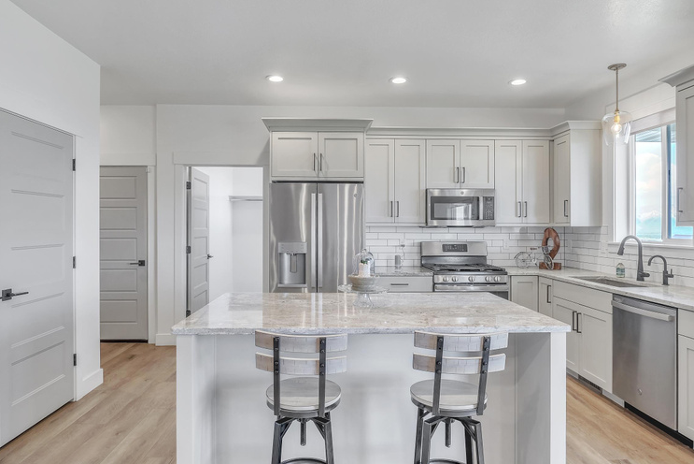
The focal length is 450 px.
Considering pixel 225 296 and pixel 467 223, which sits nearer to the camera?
pixel 225 296

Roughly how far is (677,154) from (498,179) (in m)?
2.01

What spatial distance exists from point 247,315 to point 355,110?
3492mm

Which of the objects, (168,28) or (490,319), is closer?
(490,319)

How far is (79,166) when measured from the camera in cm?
354

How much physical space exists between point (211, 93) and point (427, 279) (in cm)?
293

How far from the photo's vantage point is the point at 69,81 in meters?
3.38

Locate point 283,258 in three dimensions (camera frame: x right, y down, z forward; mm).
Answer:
(-641, 263, 4572)

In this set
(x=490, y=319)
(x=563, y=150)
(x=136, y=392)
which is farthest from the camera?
(x=563, y=150)

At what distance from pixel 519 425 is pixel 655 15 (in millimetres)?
2661

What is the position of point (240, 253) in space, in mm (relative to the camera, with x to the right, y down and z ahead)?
(-1691, 325, 7195)

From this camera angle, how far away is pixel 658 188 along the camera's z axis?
155 inches

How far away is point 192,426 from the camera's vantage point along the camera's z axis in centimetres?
212

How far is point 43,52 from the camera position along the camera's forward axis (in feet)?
10.0

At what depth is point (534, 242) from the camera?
5.38m

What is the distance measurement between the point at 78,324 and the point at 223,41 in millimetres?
2440

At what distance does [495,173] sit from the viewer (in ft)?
16.5

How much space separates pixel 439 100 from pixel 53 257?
3891 millimetres

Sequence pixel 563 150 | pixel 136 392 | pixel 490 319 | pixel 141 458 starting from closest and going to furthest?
pixel 490 319 → pixel 141 458 → pixel 136 392 → pixel 563 150

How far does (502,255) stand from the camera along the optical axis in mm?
5372

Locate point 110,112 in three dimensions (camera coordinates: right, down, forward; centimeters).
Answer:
(-271, -137, 513)

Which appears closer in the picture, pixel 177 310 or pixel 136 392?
pixel 136 392

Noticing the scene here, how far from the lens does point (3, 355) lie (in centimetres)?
274
